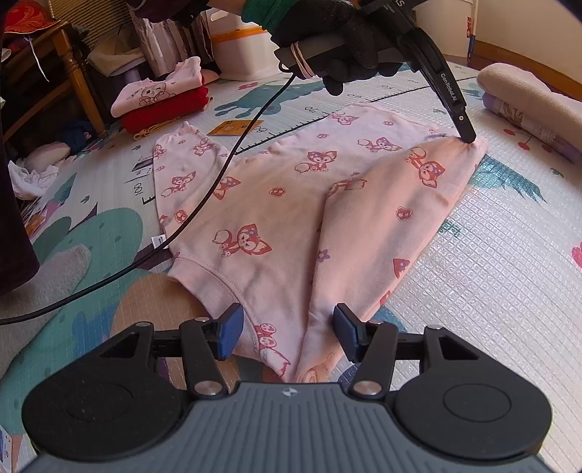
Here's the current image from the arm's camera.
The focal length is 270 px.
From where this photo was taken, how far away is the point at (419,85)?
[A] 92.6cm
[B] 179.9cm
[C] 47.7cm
[C]
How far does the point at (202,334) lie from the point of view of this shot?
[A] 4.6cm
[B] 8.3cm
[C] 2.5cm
[B]
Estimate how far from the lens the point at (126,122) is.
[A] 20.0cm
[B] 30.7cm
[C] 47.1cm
[C]
